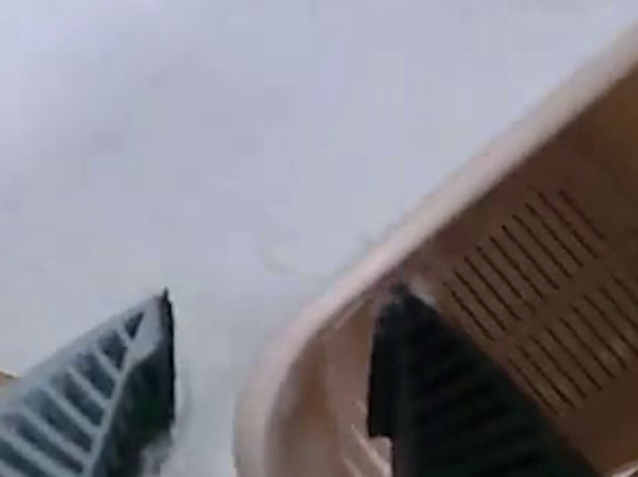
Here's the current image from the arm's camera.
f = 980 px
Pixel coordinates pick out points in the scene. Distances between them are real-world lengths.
Judging from the image, how far is point (359, 213) from point (613, 382)? Use a full sentence.
Answer: A string stretched from point (359, 213) to point (613, 382) would measure 6.9 cm.
Point (359, 213) is how far from the camera? Tell me briefly.
Answer: The camera sees point (359, 213) at a depth of 24.7 cm.
What's the range from the camera to point (218, 102)? Use a full sentence.
Answer: The distance from the camera to point (218, 102) comes out to 24.4 cm.
